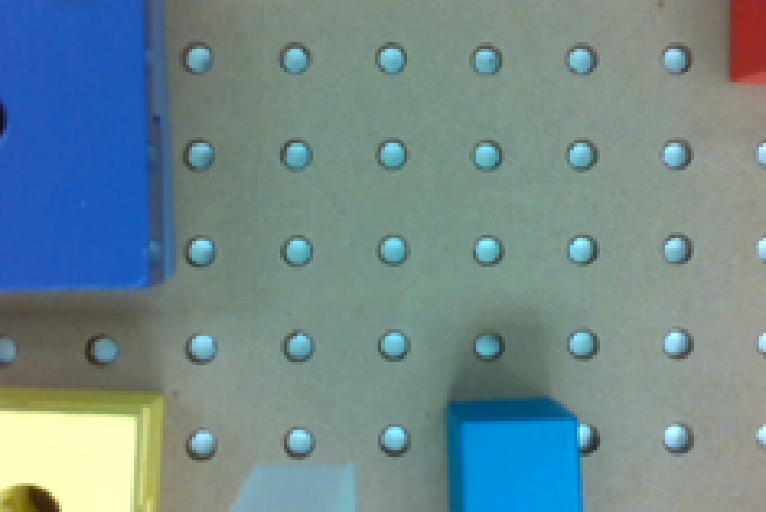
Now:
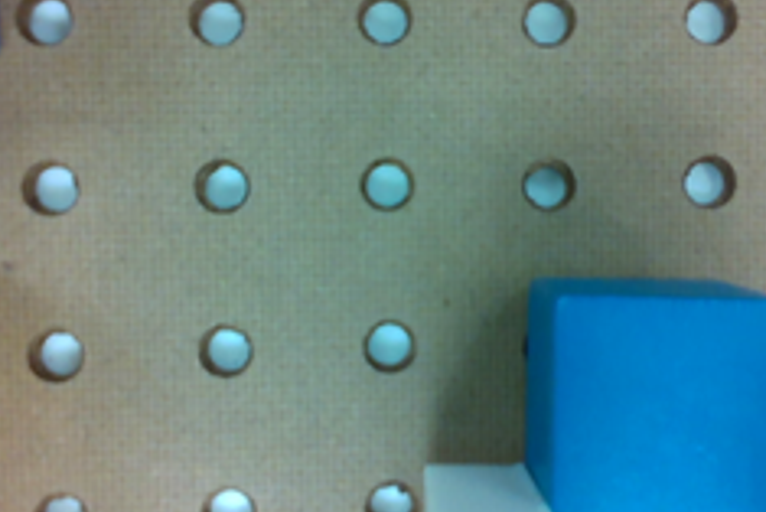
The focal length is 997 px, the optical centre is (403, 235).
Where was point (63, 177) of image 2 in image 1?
[207, 340]
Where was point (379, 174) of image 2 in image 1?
[389, 339]
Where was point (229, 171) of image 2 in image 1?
[302, 337]
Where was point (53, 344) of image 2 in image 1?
[199, 437]
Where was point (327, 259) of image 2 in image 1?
[358, 389]
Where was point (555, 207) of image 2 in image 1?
[492, 358]
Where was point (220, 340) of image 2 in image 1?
[295, 436]
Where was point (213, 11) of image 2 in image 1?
[294, 245]
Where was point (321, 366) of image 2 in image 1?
[354, 453]
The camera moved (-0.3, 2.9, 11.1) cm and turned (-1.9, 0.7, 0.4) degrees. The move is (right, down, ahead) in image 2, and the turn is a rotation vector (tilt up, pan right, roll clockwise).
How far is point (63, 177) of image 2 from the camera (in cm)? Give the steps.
In image 1: (207, 340)
Lens distortion: small
Corrected for the turn = (207, 340) rotated by (1.9, -0.7, -0.4) degrees = (196, 308)
Parallax in x = 196 - 63 = 133 px
Pixels from centre = 196 - 403 = -207 px
Depth = (focal length × move right - pixels from centre × move ahead) / parallax = (997 × (-0.3) - (-207) × 11.1) / 133 = (-299.1 - (-2297.7)) / 133 = 1998.6 / 133 = 15.0 cm
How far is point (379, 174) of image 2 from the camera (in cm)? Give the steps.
In image 1: (389, 339)
Lens distortion: small
Corrected for the turn = (389, 339) rotated by (1.9, -0.7, -0.4) degrees = (377, 306)
Parallax in y = 306 - 174 = 132 px
Pixels from centre = 306 - 235 = 71 px
Depth = (focal length × move down - pixels from centre × move ahead) / parallax = (997 × 2.9 - 71 × 11.1) / 132 = (2891.3 - 788.1) / 132 = 2103.2 / 132 = 15.9 cm
